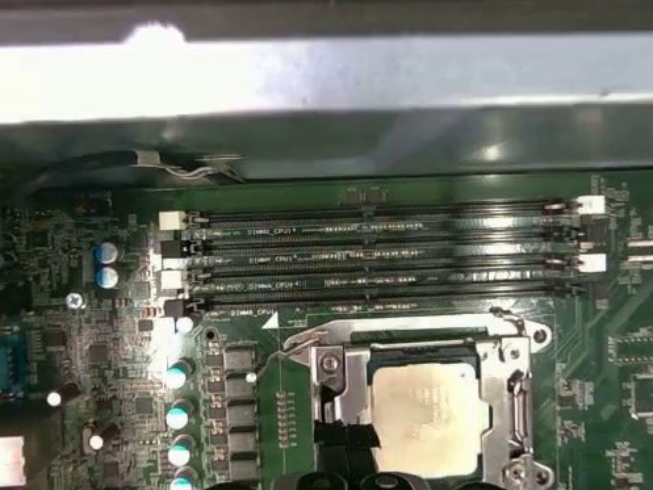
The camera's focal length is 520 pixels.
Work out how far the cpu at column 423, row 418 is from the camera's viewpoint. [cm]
The distance from the camera to the cpu at column 423, row 418 is 19.5 cm.
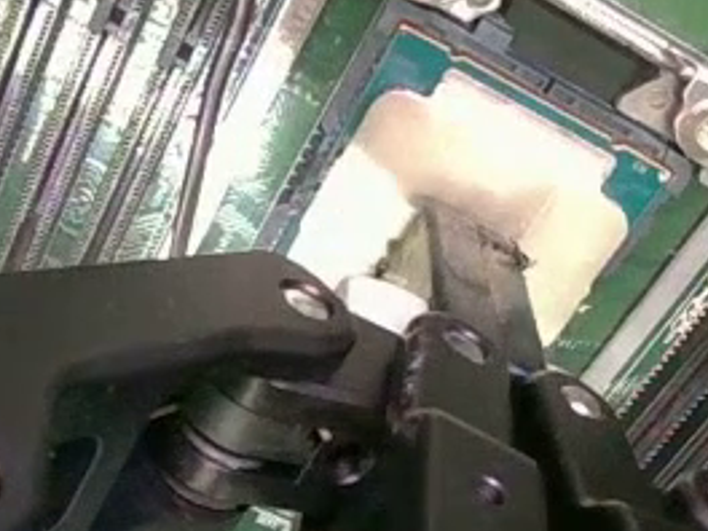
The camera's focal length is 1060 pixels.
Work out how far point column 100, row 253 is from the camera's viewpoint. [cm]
The distance from the camera to point column 100, row 253 is 17.0 cm.
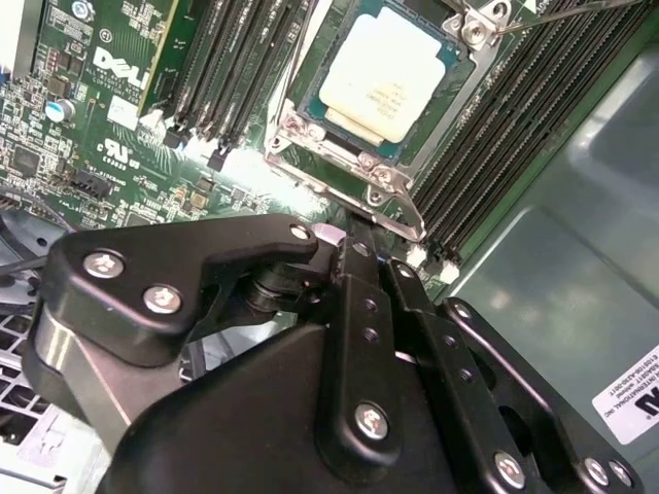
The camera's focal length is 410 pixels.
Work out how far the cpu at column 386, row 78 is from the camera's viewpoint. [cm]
The distance from the camera to the cpu at column 386, row 78 is 17.2 cm.
